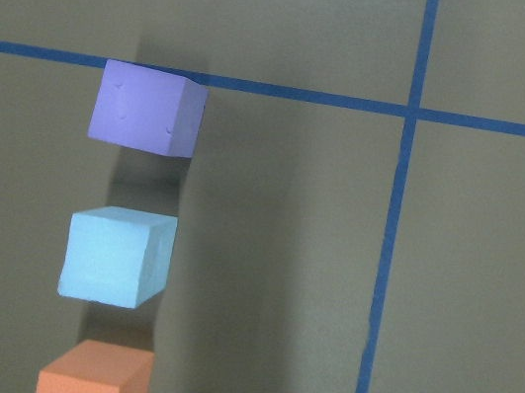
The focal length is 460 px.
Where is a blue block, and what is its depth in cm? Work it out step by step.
Position in the image: (120, 247)
Edges: (67, 247), (168, 265)
Apparent size = sqrt((168 - 67)^2 + (265 - 247)^2) = 103 px
Actual size ≈ 8.0 cm
Distance = focal length * actual size / apparent size = 460 * 8.0 / 103 = 35.7 cm
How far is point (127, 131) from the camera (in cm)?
33.1
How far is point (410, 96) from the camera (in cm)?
38.3
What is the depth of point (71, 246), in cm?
32.8
